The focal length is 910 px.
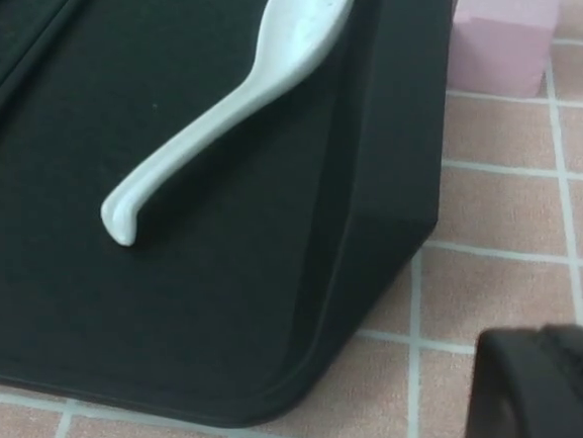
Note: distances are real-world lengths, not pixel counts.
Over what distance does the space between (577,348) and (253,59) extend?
26.6 centimetres

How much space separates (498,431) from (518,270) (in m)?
0.20

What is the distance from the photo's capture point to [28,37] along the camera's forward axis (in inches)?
14.25

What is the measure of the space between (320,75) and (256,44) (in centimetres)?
3.2

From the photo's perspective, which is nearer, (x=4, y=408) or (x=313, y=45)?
(x=4, y=408)

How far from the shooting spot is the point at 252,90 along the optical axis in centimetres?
32.8

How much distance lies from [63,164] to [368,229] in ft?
0.37

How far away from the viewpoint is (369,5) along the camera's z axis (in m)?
0.37

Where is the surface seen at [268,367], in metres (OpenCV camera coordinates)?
(-0.007, 0.043, 0.268)

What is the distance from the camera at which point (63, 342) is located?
0.27 meters

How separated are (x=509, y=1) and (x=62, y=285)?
7.79 inches

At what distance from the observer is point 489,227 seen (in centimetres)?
31.7

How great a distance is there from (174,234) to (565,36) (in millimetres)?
192

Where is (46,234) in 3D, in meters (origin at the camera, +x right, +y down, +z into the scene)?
(-0.081, 0.005, 0.297)

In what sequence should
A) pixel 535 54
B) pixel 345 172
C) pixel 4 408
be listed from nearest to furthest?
pixel 4 408, pixel 345 172, pixel 535 54

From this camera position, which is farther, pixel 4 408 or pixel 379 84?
pixel 379 84

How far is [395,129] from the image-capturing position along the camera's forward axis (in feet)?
0.99

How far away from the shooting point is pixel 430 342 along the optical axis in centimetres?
28.2

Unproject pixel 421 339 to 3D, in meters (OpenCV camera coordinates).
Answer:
(0.038, 0.035, 0.282)

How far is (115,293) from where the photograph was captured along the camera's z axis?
283 millimetres

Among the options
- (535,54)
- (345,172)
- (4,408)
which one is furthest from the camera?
(535,54)

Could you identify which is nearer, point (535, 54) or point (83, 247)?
point (83, 247)

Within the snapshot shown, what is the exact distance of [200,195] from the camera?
1.024ft
